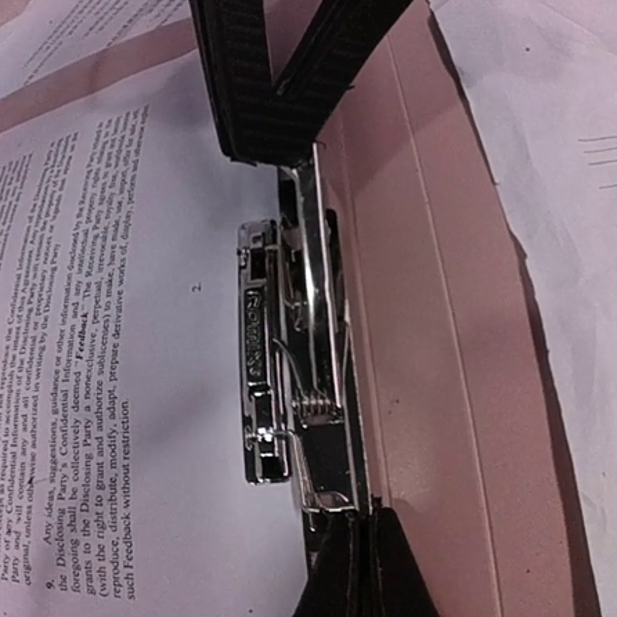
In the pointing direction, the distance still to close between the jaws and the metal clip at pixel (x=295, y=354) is 3 cm.
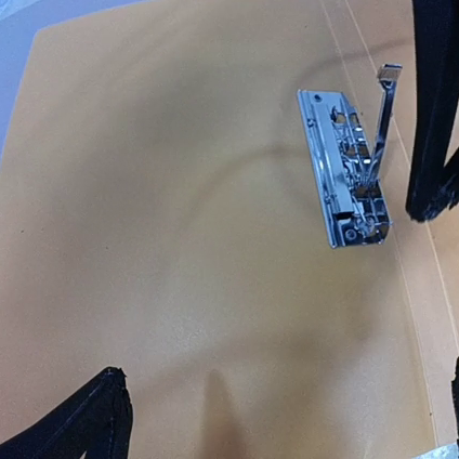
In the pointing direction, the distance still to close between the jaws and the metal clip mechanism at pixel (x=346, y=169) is 13 cm.
